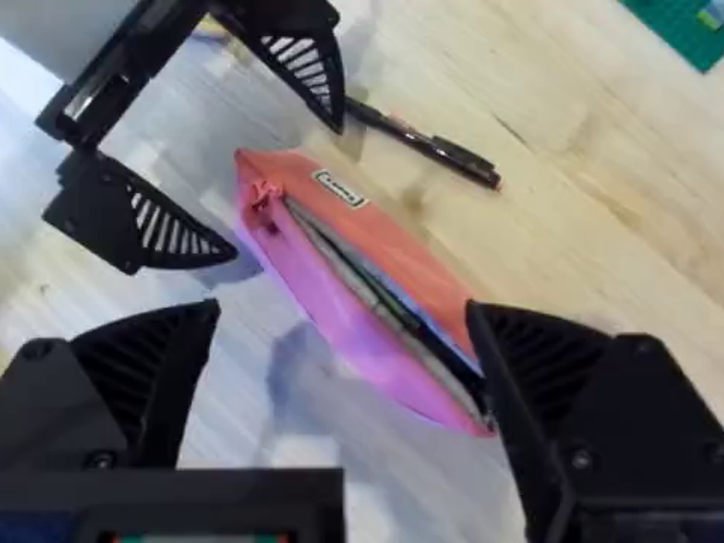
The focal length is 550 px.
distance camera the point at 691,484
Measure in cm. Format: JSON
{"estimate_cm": 10.7}
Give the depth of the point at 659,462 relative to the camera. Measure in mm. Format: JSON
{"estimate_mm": 112}
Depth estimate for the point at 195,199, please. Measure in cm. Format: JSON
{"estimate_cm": 39.7}
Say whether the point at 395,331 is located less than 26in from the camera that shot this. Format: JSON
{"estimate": true}
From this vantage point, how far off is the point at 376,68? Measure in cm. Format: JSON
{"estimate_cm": 39.6}
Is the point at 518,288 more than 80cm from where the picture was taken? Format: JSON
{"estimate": false}
